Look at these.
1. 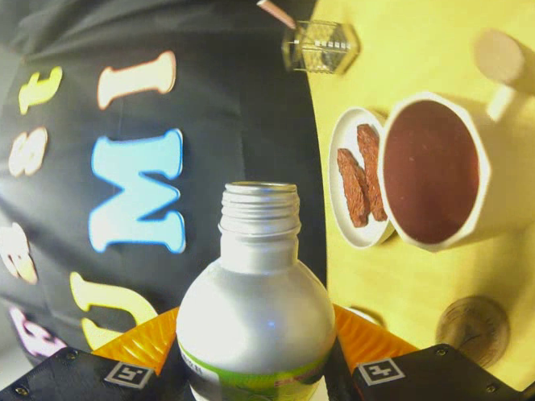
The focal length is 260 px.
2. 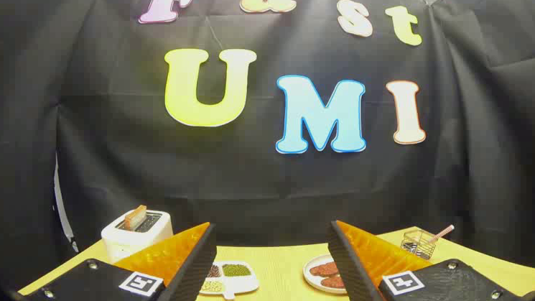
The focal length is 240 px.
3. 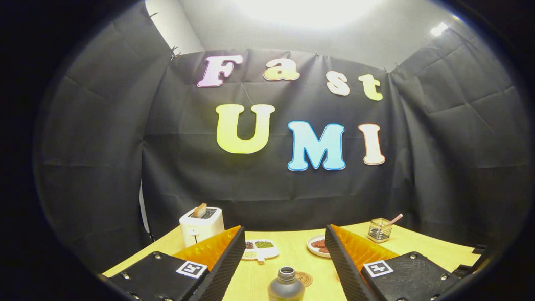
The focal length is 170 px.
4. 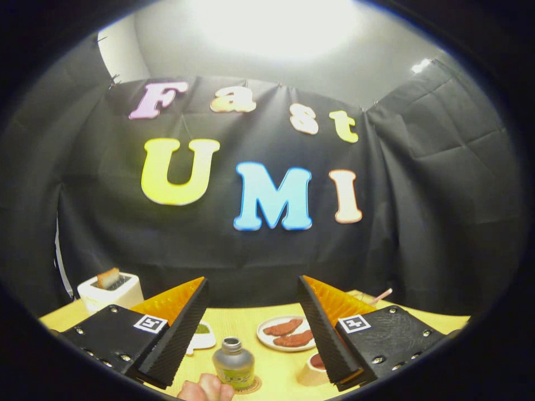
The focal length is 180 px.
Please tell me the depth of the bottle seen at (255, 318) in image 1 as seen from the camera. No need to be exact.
0.08 m
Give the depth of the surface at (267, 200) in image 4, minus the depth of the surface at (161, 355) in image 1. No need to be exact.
0.60 m
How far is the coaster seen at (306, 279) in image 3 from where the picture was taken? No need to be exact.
0.32 m
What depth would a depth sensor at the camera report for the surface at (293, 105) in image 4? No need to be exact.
0.86 m
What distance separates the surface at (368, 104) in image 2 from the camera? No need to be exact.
0.78 m
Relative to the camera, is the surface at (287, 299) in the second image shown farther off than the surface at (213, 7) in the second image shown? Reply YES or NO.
NO
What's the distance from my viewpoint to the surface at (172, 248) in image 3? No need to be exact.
0.44 m
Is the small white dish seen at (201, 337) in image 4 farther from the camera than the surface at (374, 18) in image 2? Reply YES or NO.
NO
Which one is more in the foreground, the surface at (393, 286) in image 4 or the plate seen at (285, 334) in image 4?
the plate seen at (285, 334) in image 4
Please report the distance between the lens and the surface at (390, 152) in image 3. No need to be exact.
0.87 m
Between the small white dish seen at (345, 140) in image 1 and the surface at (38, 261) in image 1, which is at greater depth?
the surface at (38, 261) in image 1
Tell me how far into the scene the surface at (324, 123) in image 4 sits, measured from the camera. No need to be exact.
0.91 m
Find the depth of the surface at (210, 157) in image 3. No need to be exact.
0.78 m
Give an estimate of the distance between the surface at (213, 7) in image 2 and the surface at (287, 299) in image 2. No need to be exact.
1.03 m
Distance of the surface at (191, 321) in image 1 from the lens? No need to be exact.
0.09 m
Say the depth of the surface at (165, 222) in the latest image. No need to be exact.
0.54 m
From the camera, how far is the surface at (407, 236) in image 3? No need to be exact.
0.43 m
